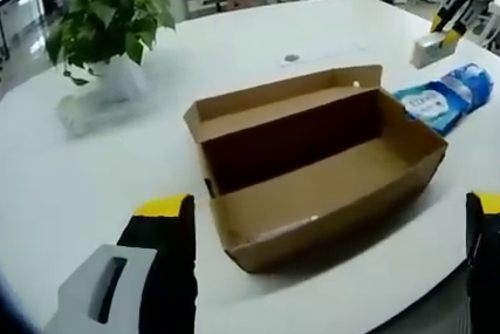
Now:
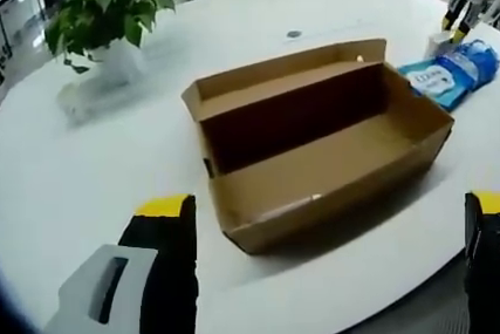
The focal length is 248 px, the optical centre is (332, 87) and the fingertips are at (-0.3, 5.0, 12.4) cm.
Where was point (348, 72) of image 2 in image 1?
[345, 97]
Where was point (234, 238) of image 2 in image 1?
[235, 256]
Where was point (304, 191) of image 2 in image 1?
[303, 212]
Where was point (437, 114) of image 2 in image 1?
[431, 138]
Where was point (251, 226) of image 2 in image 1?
[250, 246]
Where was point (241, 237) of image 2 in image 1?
[241, 255]
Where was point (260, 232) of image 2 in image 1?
[259, 252]
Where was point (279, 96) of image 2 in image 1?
[278, 120]
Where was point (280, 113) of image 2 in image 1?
[279, 136]
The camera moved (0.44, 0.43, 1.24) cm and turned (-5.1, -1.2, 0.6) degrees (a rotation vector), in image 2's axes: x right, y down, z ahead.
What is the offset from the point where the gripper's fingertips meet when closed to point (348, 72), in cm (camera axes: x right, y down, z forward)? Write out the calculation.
In image 1: (345, 97)
Lens distortion: small
Corrected for the turn = (345, 97) rotated by (5.1, 1.2, -0.6) degrees = (350, 75)
Shift in y = 75 − 72 = 3 px, too small to triangulate
Depth ≈ 36.0 cm
Right of the camera = (x − centre x) × depth / focal length = (348 − 332) × 36.0 / 248 = 2.3 cm
Down from the camera = (y − centre y) × depth / focal length = (72 − 87) × 36.0 / 248 = -2.2 cm
From the fingertips = (right, down, depth) − fingertips = (2.3, -2.2, 36.0) − (-0.3, 5.0, 12.4) = (2.6, -7.2, 23.6) cm
Would the fingertips close on that exact spot? no
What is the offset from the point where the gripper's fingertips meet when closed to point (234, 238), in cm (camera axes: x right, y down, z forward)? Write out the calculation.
In image 1: (235, 256)
Lens distortion: too large to triangulate
Depth ≈ 18.7 cm
Right of the camera ≈ -9.1 cm
Down from the camera ≈ 14.0 cm
From the fingertips = (right, down, depth) − fingertips = (-9.1, 14.0, 18.7) − (-0.3, 5.0, 12.4) = (-8.8, 9.0, 6.3) cm
Would the fingertips close on that exact spot? no
